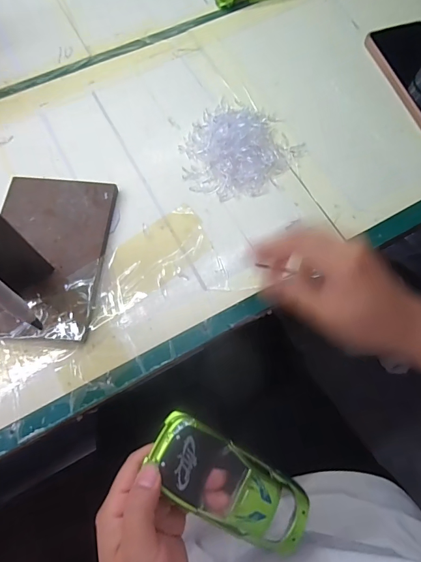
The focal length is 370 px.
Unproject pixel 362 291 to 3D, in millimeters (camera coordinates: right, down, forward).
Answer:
(97, 6, 237)

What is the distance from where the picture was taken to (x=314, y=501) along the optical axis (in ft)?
1.267

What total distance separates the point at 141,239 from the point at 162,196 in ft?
0.162

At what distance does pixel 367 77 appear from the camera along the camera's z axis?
1.292ft

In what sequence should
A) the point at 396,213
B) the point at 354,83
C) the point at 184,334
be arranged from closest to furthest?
the point at 184,334 < the point at 396,213 < the point at 354,83

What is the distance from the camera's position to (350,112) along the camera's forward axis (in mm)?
381

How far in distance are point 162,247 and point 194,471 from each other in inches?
7.16

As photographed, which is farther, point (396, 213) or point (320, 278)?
point (396, 213)

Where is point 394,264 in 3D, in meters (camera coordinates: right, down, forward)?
(0.383, -0.035, 0.768)

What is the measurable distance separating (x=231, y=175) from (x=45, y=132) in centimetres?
20.1

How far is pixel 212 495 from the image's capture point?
26.1 cm

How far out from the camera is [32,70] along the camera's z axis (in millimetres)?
400

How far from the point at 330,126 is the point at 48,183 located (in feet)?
0.948

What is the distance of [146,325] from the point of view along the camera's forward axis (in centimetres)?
31.3

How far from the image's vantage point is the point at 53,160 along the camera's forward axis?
0.363 metres

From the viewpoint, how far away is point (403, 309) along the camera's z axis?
0.248 meters

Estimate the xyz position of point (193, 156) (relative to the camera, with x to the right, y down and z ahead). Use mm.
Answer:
(-18, -126, 366)

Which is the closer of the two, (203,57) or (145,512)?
(145,512)

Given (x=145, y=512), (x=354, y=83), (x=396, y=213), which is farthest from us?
(x=354, y=83)

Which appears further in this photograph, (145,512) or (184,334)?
(184,334)

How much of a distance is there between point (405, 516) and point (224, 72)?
0.497 m

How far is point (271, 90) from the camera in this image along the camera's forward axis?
39.2cm

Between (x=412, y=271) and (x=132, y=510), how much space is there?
70.0 cm
